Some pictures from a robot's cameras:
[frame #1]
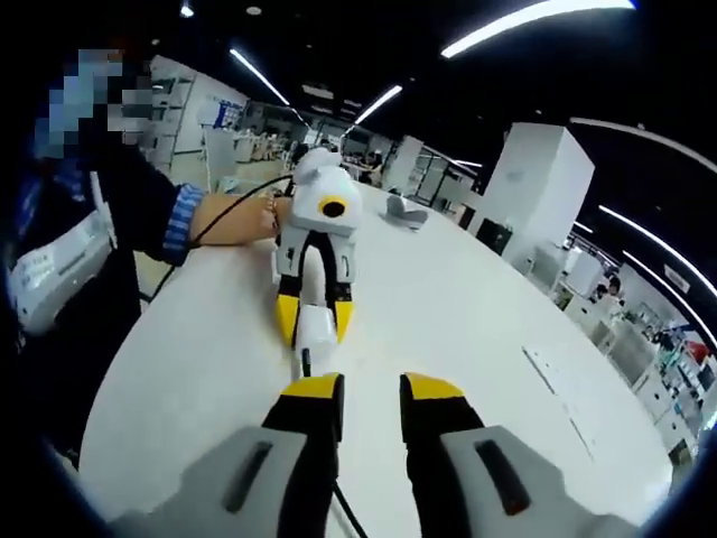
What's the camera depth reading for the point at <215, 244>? 31.9 cm
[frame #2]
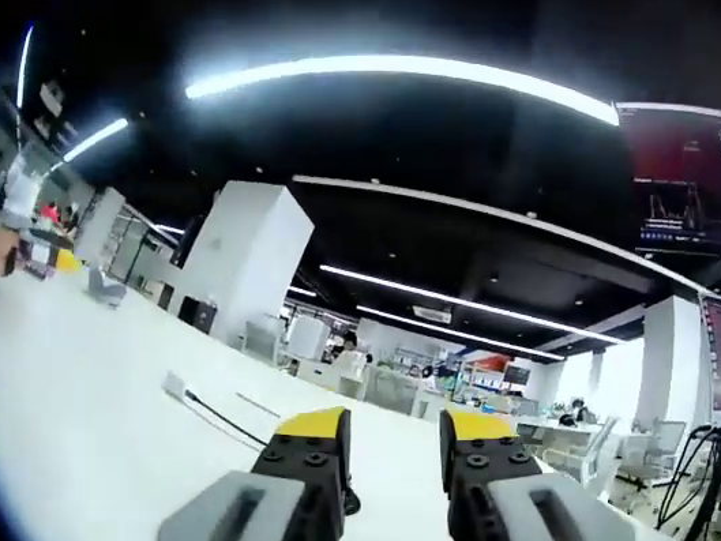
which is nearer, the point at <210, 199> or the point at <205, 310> the point at <205, 310>
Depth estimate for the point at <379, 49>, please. 161.1 cm
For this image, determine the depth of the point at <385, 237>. 410.7 cm
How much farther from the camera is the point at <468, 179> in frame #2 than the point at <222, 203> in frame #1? 230.8 cm
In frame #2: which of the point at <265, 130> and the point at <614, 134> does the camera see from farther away the point at <265, 130>
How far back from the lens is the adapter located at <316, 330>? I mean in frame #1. 21.5 cm
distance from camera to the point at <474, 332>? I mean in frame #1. 37.8 cm
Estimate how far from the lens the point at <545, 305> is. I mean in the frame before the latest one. 73.7 cm
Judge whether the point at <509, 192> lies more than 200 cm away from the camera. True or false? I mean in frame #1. true
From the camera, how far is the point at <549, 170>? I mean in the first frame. 206.0 cm
